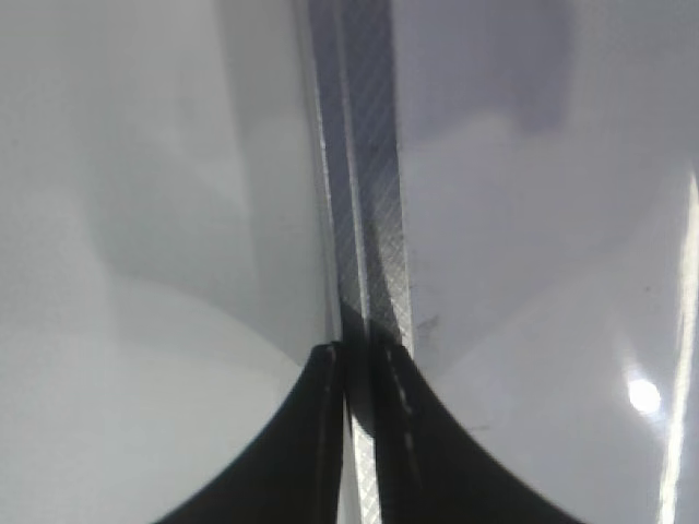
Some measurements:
Q1. How far off is the surface at (178, 27) from whoever took this picture in metres?
A1. 0.103 m

Q2. How far do you reckon the surface at (244, 97) is from the surface at (489, 24) in metres?
A2. 0.050 m

Q3. What distance is there between the surface at (460, 488) and the surface at (76, 341) in metres?
A3. 0.091 m

Q4. Estimate the distance from the camera to the surface at (76, 341). (Unit: metres)
A4. 0.120 m

Q5. Find which of the surface at (328, 466) and the surface at (244, 97) lies farther from the camera.
A5. The surface at (244, 97)

Q6. Which of the surface at (460, 488) and the surface at (240, 181) is at the front, depth-wise?
A6. The surface at (460, 488)

Q7. How far back from the lens is the surface at (489, 24) in metres?
A7. 0.104 m

Q8. Could you work out the distance between the surface at (240, 181) and the surface at (328, 466) in metres?
A8. 0.063 m

